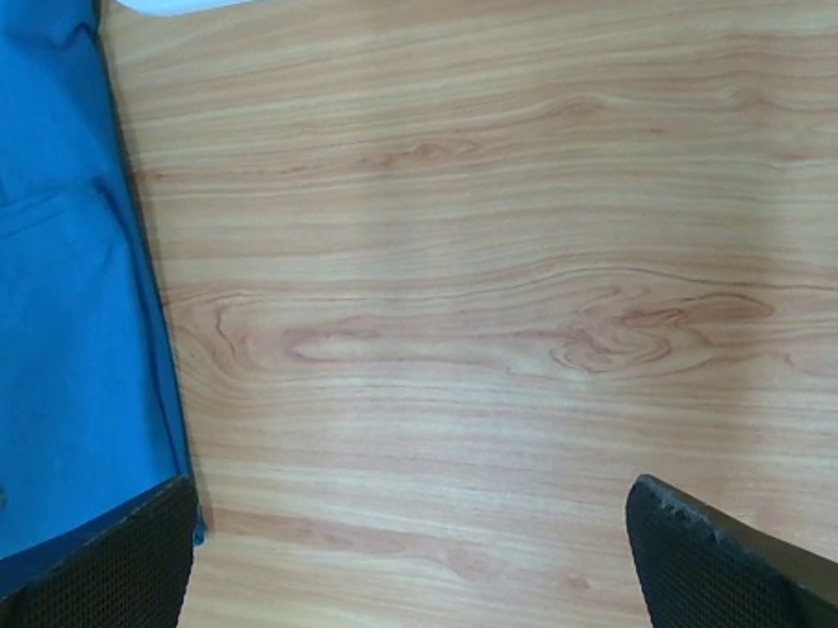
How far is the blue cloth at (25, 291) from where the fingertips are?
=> 319 millimetres.
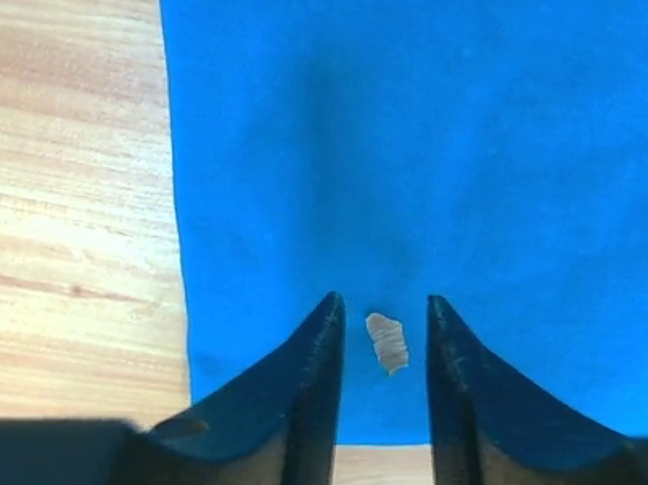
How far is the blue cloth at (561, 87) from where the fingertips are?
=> 68 millimetres.
